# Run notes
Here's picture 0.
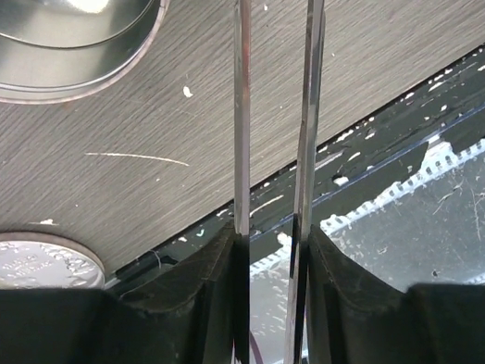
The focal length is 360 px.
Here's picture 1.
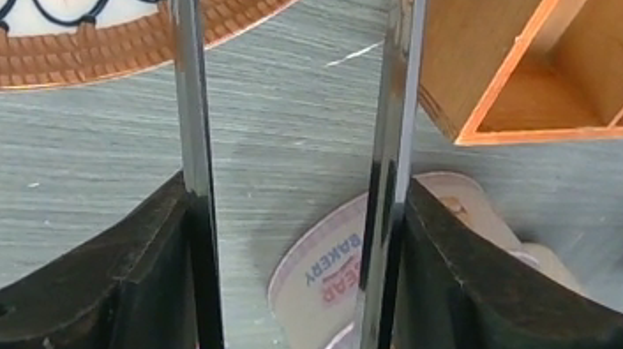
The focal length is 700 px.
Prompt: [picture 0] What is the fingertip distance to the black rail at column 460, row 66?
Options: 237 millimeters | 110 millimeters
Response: 237 millimeters

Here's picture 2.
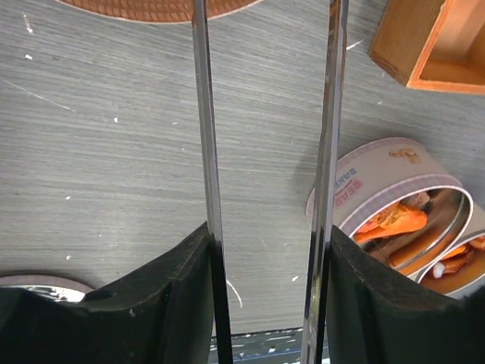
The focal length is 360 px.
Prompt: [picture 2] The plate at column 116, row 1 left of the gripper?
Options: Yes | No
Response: Yes

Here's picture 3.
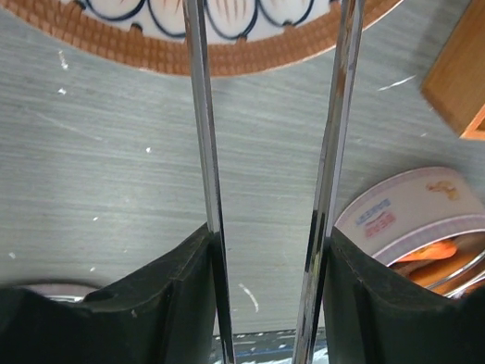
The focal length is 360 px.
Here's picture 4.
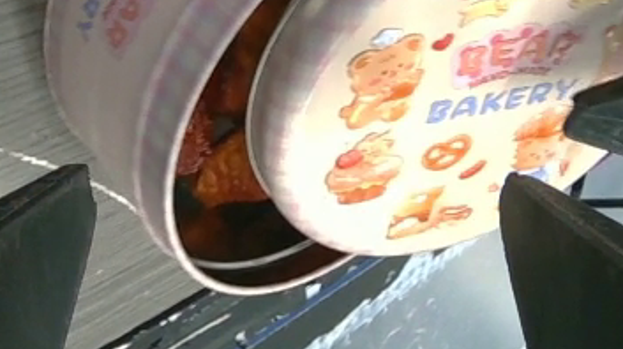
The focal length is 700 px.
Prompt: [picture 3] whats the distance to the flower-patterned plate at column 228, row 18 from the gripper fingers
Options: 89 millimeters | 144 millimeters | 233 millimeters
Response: 89 millimeters

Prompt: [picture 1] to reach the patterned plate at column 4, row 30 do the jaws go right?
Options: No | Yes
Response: No

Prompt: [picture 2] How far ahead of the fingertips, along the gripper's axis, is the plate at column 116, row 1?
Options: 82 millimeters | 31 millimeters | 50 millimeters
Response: 82 millimeters

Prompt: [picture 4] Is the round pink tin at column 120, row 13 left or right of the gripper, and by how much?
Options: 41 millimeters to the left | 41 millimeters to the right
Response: 41 millimeters to the left

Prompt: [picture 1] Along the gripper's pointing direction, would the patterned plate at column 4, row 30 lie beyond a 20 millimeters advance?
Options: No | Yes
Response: Yes

